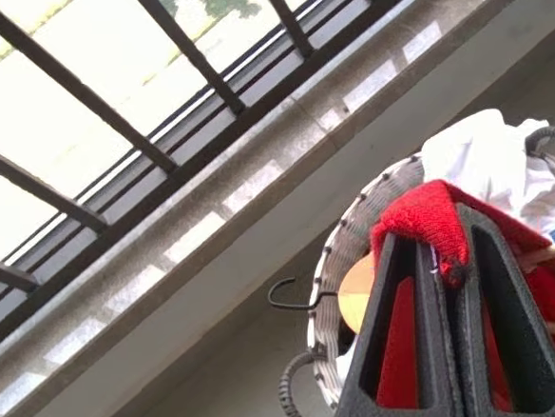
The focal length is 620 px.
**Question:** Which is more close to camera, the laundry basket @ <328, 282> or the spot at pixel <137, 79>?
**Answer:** The nearer to the camera, of the laundry basket @ <328, 282> and the spot at pixel <137, 79>, is the laundry basket @ <328, 282>.

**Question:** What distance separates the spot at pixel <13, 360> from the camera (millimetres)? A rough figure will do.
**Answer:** From where the picture was taken, the spot at pixel <13, 360> is about 987 mm away.

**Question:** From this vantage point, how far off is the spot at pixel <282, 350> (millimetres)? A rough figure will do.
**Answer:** The camera depth at the spot at pixel <282, 350> is 1111 mm.

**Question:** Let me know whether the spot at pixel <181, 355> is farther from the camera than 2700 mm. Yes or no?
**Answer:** no

